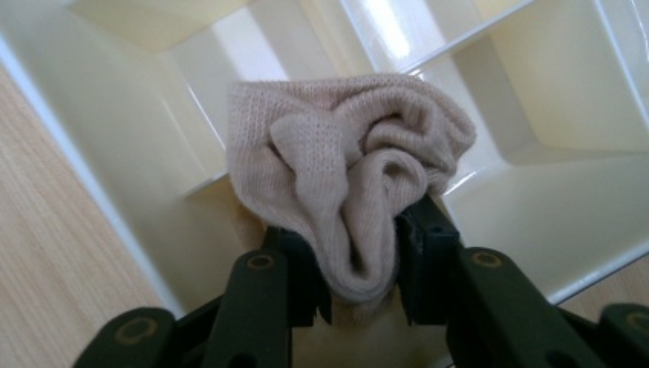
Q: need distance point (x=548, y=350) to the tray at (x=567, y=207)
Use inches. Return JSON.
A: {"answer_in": 5.2}
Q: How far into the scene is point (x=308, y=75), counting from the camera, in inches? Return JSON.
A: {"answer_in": 5.4}
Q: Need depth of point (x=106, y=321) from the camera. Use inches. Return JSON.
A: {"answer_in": 5.7}
